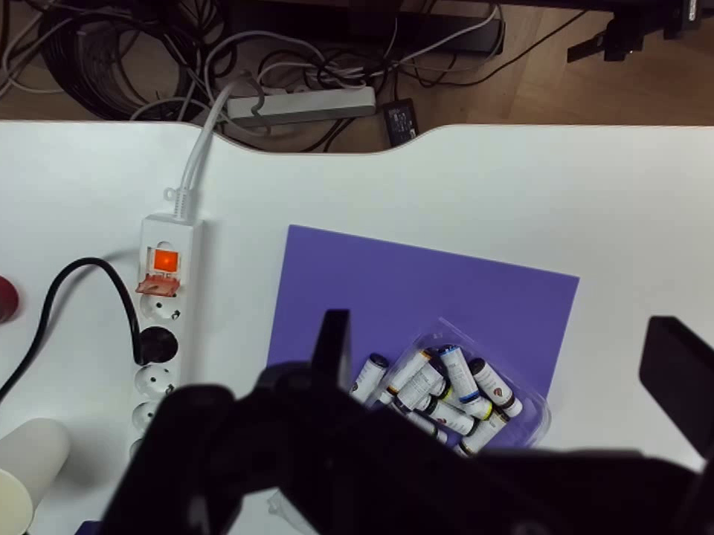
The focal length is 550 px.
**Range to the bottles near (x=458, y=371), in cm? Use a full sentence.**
In this image, the depth of the bottles near (x=458, y=371) is roughly 58.4 centimetres.

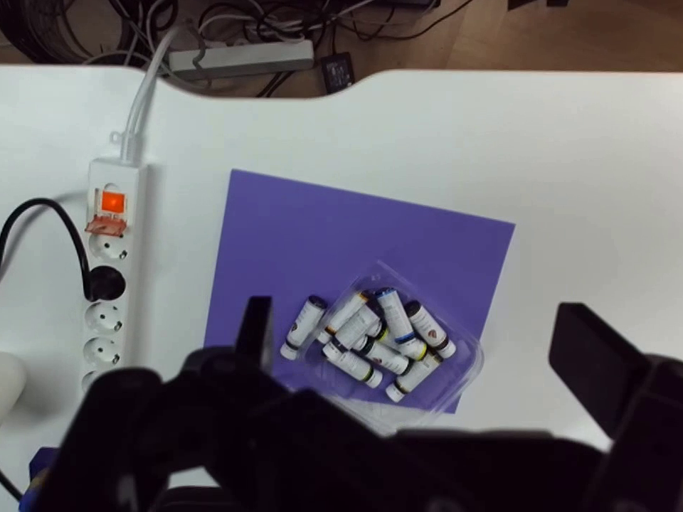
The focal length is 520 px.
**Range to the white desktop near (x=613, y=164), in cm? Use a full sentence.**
In this image, the depth of the white desktop near (x=613, y=164) is roughly 59.7 centimetres.

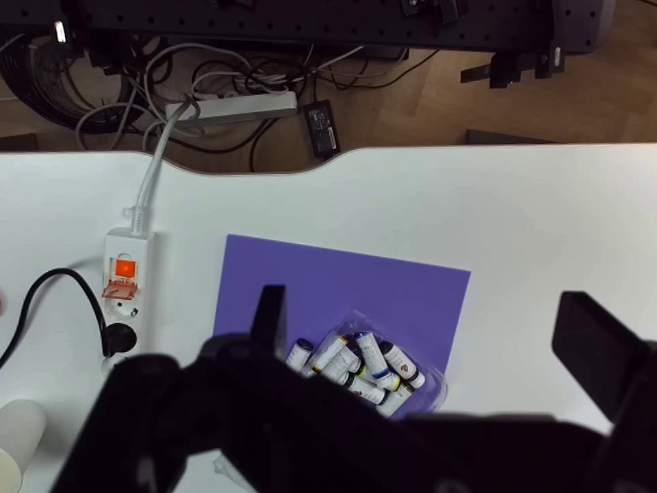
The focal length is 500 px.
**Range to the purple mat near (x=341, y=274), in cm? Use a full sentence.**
In this image, the depth of the purple mat near (x=341, y=274) is roughly 65.3 centimetres.

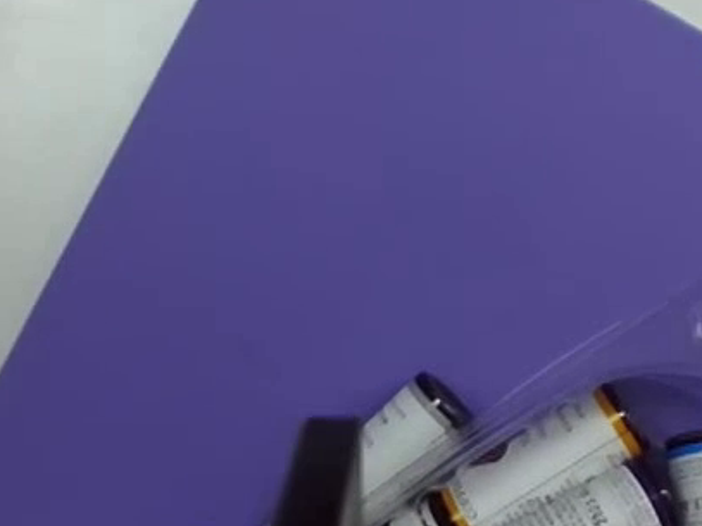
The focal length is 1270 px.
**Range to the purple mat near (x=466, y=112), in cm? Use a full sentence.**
In this image, the depth of the purple mat near (x=466, y=112) is roughly 37.3 centimetres.

